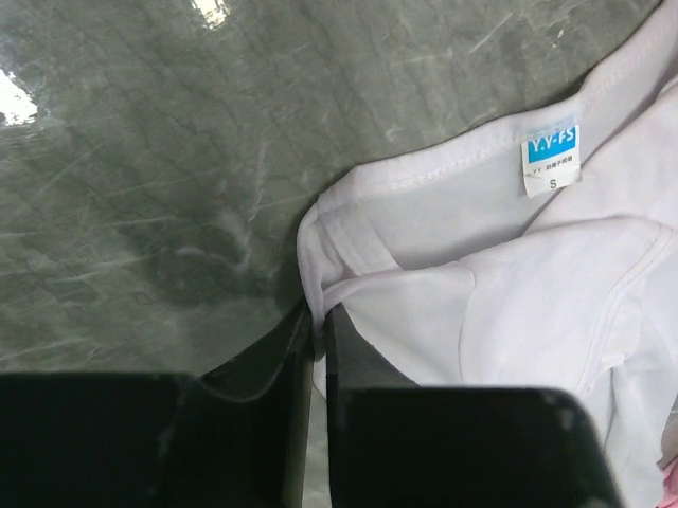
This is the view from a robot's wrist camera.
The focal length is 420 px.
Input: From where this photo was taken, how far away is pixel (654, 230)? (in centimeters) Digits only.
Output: 23.5
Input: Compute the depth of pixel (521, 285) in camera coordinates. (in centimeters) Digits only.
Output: 20.8
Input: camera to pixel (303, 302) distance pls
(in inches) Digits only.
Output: 5.5
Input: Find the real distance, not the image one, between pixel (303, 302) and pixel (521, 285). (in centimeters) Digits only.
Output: 12.5
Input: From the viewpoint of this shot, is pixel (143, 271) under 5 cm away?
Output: no
